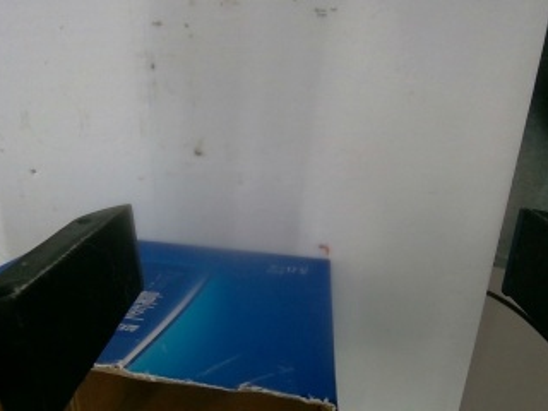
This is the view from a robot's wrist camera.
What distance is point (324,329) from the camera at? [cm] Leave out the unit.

22.3

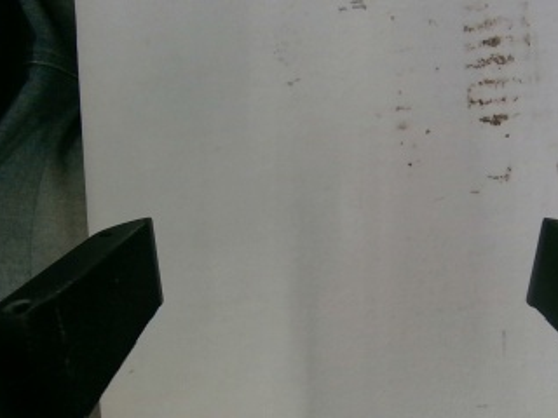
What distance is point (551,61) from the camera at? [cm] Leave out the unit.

20.3

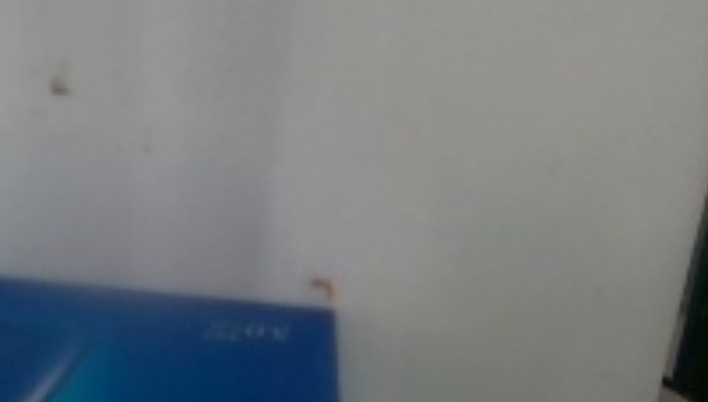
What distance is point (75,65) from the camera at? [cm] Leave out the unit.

28.6

